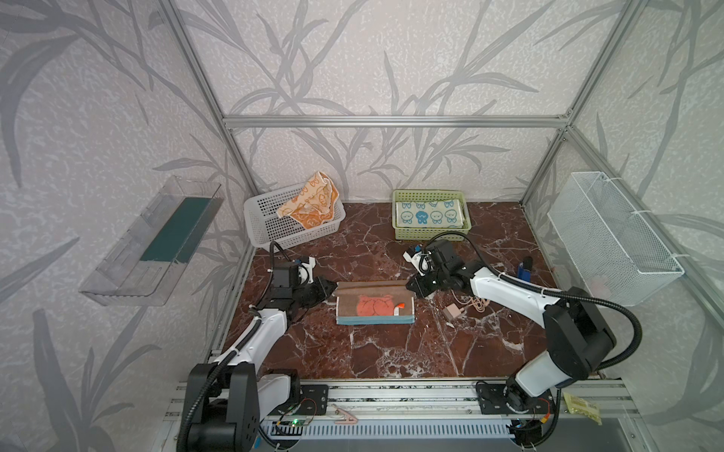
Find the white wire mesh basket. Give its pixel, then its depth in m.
(608, 258), 0.807 m
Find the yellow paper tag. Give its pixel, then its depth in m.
(575, 405), 0.735 m
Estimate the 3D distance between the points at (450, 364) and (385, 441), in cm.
26.3
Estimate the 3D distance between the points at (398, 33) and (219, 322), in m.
1.078
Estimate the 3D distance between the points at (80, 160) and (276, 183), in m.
0.698
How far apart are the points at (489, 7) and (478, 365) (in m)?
1.003
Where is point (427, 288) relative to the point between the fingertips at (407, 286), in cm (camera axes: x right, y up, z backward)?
5.0, 1.4, 9.5
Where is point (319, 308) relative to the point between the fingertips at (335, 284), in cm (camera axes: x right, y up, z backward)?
-6.2, -9.2, -5.1
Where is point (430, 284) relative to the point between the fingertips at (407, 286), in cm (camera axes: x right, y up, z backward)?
5.5, 2.8, 10.9
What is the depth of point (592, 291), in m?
0.751
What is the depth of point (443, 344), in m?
0.858
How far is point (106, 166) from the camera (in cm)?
57.8
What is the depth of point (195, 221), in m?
0.682
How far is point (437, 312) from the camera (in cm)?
91.9
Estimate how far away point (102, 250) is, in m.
0.575
